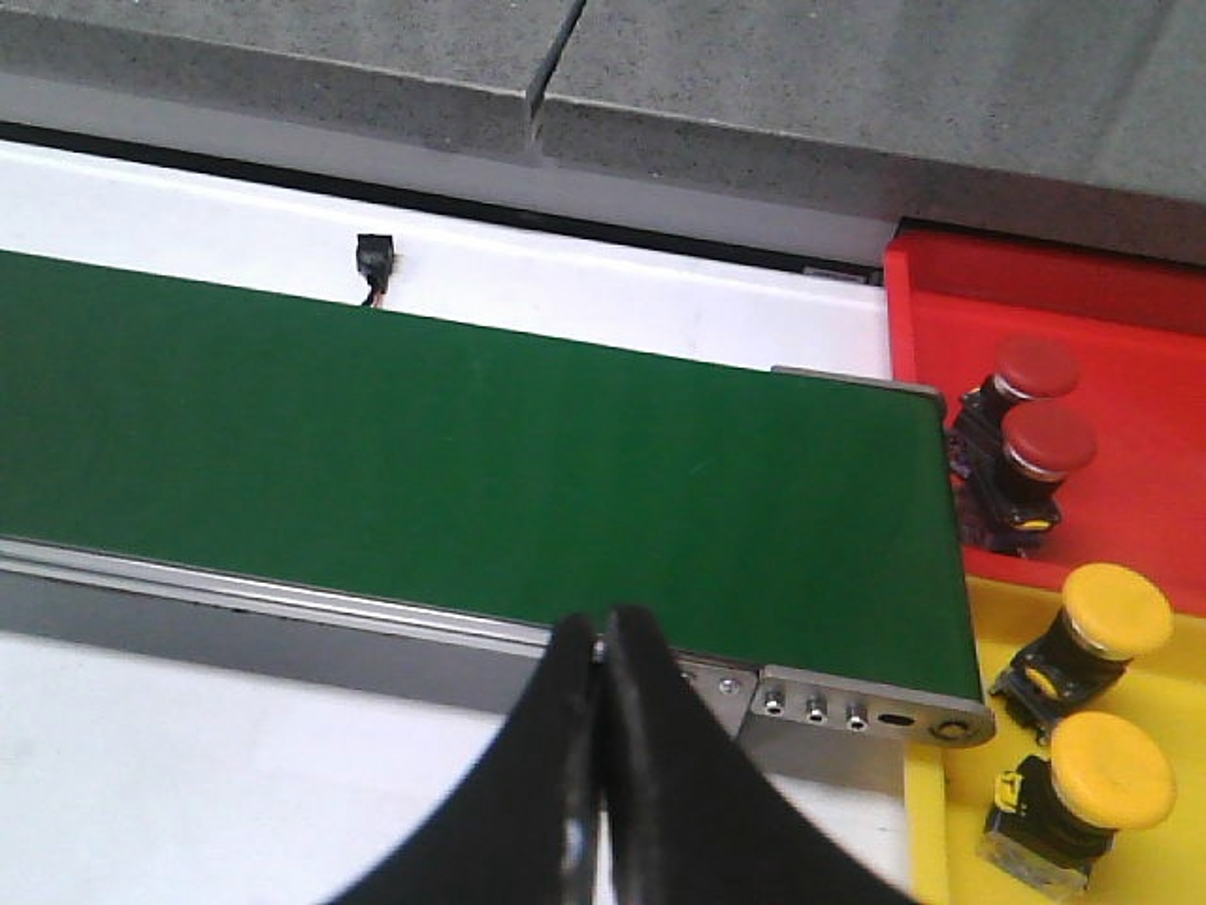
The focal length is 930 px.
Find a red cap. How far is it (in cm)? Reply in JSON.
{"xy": [1037, 366], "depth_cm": 42.3}
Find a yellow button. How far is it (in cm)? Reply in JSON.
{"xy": [1112, 773], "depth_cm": 29.5}
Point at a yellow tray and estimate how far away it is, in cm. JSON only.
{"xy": [1154, 866], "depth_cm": 35.2}
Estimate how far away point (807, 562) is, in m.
0.350
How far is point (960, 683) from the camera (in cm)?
32.0
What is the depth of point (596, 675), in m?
0.095
